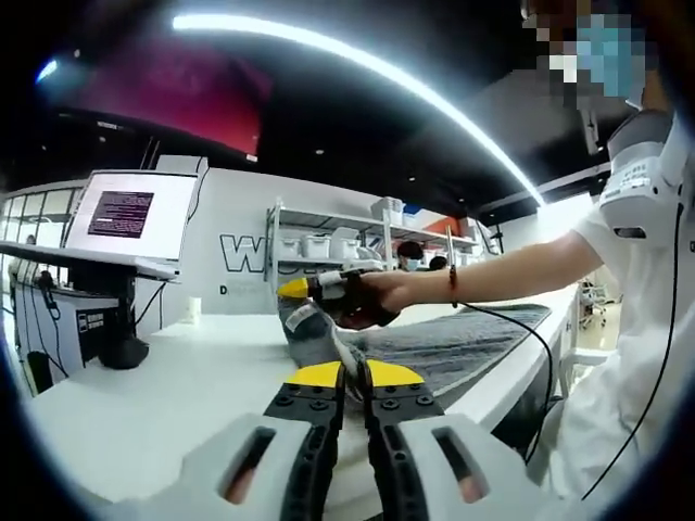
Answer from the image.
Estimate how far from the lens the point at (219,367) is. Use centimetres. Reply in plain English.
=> The point at (219,367) lies at roughly 22.0 cm from the camera.
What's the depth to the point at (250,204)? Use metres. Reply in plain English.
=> Looking through the camera, the point at (250,204) is about 2.813 m away.
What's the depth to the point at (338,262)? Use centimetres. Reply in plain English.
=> The camera sees the point at (338,262) at a depth of 262.9 cm.
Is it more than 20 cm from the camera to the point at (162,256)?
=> Yep.
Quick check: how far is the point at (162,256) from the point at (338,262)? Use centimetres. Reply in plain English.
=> In the real scene, the point at (162,256) and the point at (338,262) are separated by 230.9 cm, point to point.
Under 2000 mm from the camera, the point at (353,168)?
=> Nope.
